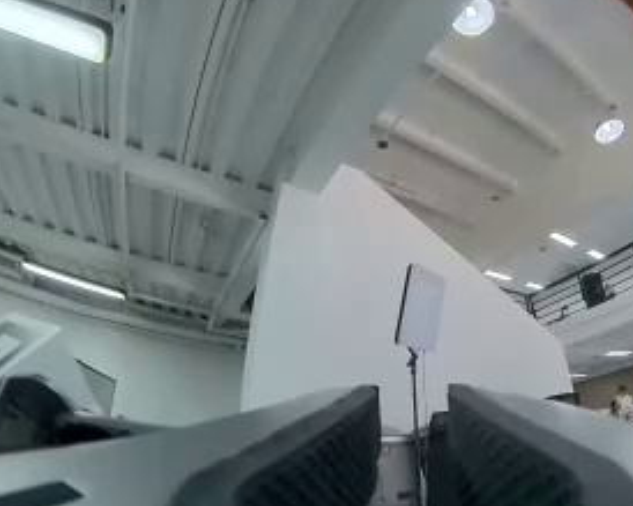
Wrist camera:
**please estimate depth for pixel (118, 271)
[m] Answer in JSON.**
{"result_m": 4.29}

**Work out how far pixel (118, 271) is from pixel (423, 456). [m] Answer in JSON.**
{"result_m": 4.01}

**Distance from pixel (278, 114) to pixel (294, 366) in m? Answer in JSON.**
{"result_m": 1.49}

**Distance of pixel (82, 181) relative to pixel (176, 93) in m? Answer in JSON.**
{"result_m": 1.62}

